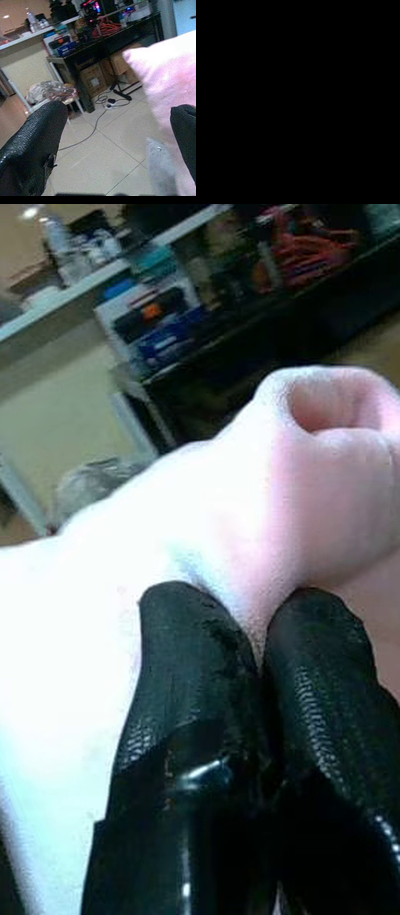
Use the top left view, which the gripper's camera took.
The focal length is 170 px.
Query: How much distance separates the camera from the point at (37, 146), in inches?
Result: The camera is separated from the point at (37, 146) by 2.6in.
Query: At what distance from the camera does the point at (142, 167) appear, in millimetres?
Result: The depth of the point at (142, 167) is 1070mm.
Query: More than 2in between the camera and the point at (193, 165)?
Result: yep
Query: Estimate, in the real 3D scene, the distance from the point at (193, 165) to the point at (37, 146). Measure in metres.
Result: Between the point at (193, 165) and the point at (37, 146), the distance is 0.072m.
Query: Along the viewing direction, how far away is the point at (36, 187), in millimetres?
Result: The point at (36, 187) is at a depth of 69mm.
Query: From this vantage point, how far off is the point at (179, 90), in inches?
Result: The depth of the point at (179, 90) is 8.8in.
